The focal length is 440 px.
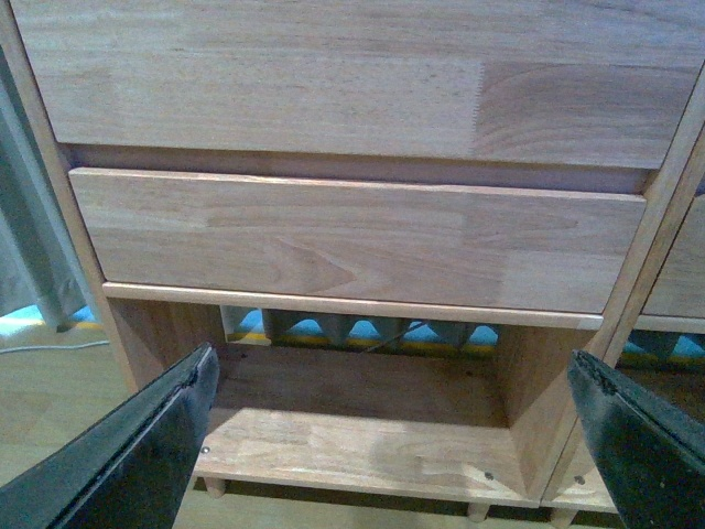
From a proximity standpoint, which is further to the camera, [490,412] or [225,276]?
[490,412]

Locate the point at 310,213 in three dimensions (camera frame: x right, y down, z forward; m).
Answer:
(-0.040, -0.055, 0.421)

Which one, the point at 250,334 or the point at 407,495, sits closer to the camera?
the point at 407,495

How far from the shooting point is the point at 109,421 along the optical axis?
73 mm

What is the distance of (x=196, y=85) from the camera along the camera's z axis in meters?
0.37

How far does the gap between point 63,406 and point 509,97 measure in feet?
3.40

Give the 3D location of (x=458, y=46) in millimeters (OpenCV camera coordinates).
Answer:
(81, -170, 331)

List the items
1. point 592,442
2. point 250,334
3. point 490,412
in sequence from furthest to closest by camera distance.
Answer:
point 250,334 > point 490,412 > point 592,442

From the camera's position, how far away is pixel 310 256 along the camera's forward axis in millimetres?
448

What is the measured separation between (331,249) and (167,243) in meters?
0.17

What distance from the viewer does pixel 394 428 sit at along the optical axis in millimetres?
754

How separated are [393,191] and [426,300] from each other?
12.9 cm

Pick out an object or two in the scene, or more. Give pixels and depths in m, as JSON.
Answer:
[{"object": "drawer fronts", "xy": [353, 236], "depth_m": 0.430}, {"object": "peg legs", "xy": [215, 485], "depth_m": 0.738}]

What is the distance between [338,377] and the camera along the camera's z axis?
0.85m

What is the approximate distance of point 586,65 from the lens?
330 millimetres

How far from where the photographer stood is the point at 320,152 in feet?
1.29

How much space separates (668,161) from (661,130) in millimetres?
29

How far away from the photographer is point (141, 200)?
43.2 centimetres
